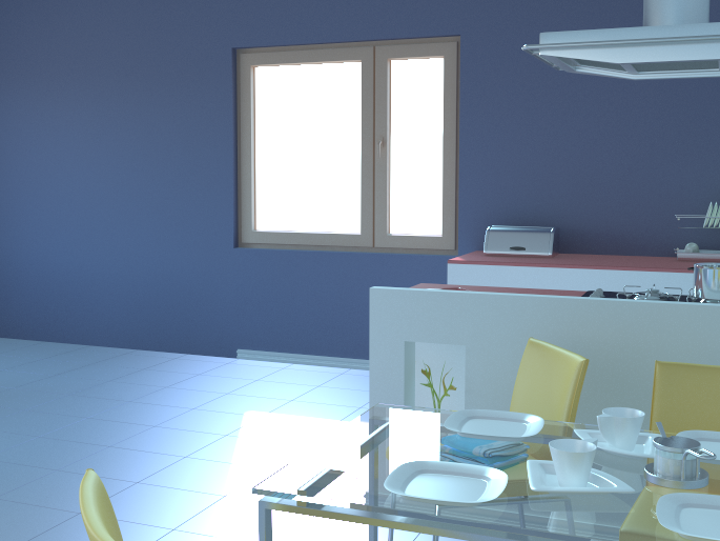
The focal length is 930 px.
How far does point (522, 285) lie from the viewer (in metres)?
4.69

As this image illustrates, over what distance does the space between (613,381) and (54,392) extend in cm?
325

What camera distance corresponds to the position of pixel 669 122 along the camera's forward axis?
4.93 m

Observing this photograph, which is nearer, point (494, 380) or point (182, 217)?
point (494, 380)

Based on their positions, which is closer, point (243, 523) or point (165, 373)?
point (243, 523)

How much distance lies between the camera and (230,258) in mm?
5954

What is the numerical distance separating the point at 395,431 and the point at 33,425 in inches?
108

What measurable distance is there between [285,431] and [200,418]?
483mm

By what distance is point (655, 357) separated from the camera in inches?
116

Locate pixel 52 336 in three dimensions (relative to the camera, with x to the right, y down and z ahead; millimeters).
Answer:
(-2178, 465, 6533)

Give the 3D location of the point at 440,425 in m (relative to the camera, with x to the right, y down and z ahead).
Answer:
(0.20, 0.38, 2.29)

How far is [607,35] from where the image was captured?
292cm

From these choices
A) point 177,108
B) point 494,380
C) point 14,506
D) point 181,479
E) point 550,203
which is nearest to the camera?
point 494,380

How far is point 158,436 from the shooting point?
4.25 metres

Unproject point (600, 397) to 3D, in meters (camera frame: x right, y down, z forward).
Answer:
(0.77, 0.40, 3.02)

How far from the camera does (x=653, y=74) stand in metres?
3.41

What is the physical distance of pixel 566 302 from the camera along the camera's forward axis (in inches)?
119

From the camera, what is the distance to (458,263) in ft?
15.7

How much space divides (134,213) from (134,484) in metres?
2.92

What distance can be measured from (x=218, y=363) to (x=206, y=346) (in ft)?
0.89

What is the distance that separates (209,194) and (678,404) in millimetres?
4003

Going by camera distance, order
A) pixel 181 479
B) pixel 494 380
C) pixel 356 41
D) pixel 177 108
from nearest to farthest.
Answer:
pixel 494 380 < pixel 181 479 < pixel 356 41 < pixel 177 108

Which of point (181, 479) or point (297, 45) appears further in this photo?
point (297, 45)
